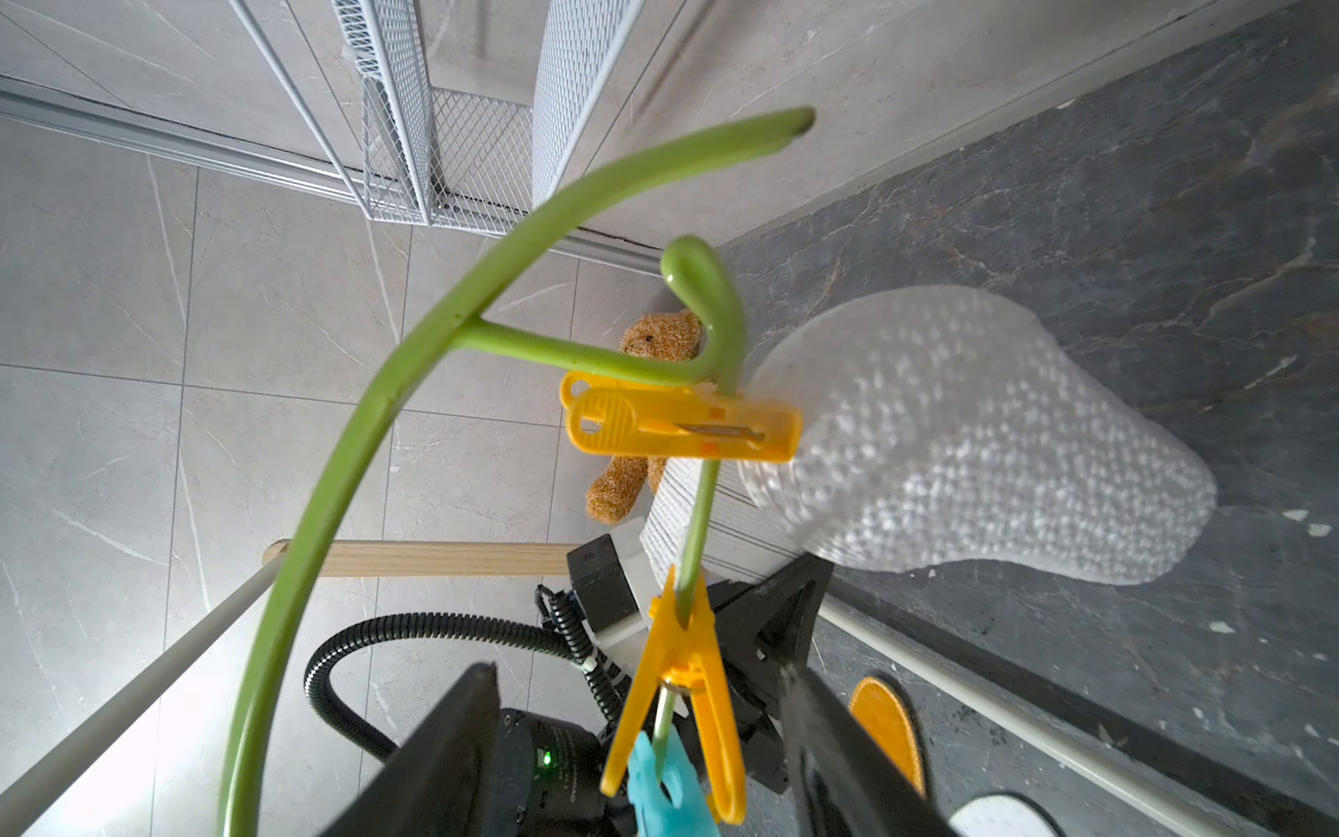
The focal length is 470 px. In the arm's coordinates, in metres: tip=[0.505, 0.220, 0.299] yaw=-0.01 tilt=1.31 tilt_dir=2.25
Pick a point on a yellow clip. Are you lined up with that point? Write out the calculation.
Yellow clip: at (681, 658)
Going straight down, the gripper lands at: (1272, 661)
Offset right in the picture ≈ -0.029 m
Offset up in the picture ≈ 0.003 m
Picture right, in the arm's axes = (cos(yaw), sin(yaw)) = (cos(-0.01), sin(-0.01)) = (1.000, -0.010)
Picture up, in the arm's axes = (-sin(yaw), cos(yaw)) = (0.010, 1.000)
Move = offset right × picture right + offset up × picture up = -0.029 × (1.000, -0.010) + 0.003 × (0.010, 1.000) = (-0.029, 0.003) m
New position = tip + move = (0.505, 0.220) + (-0.029, 0.003) = (0.476, 0.223) m
Length of the move = √((-0.029)² + 0.003²) = 0.029 m
Lined up (within 0.02 m)? 0.029 ≥ 0.02, so no
